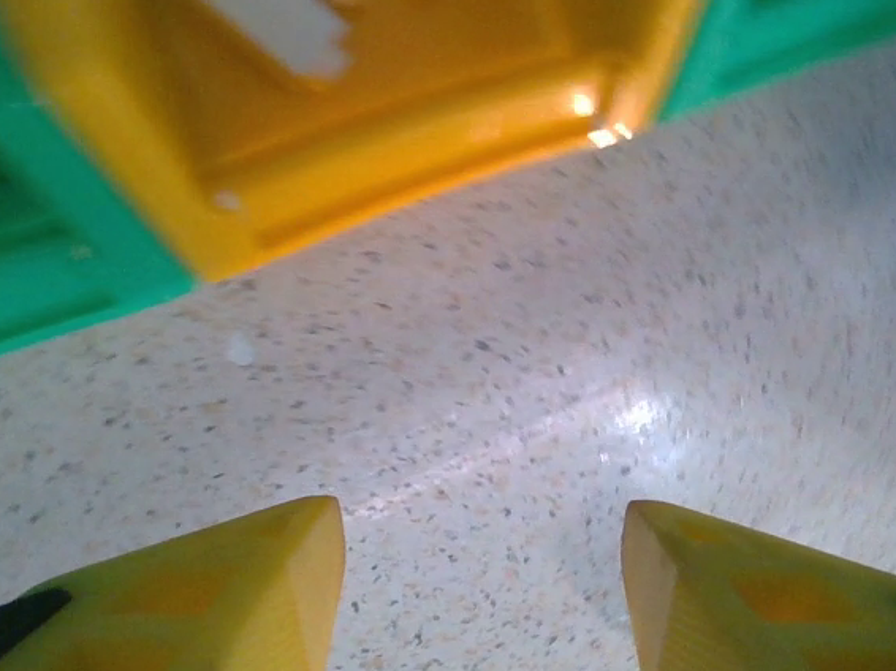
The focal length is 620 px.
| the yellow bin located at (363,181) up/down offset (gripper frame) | 36 millimeters up |
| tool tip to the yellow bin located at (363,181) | 79 millimeters |
